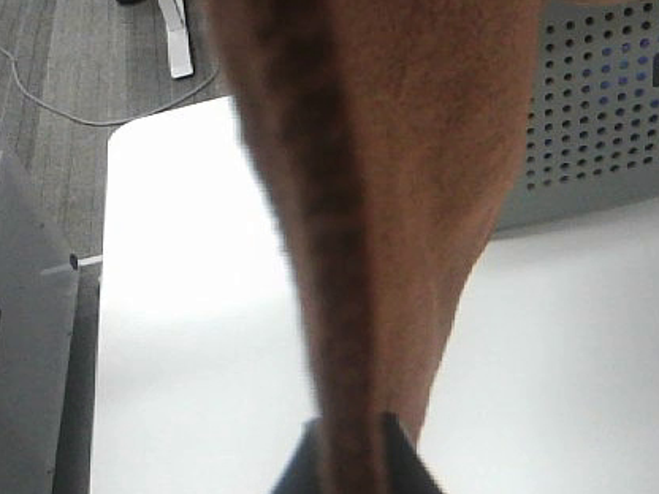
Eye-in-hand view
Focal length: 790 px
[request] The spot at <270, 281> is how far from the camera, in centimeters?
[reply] 43.6 centimeters
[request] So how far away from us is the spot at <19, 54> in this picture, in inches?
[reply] 85.5 inches
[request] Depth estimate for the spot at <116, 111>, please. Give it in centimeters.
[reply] 191.9 centimeters
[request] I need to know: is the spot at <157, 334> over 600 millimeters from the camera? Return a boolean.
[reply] false
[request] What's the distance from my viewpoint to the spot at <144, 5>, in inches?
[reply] 87.3 inches
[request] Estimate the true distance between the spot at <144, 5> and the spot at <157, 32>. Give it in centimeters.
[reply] 15.2 centimeters
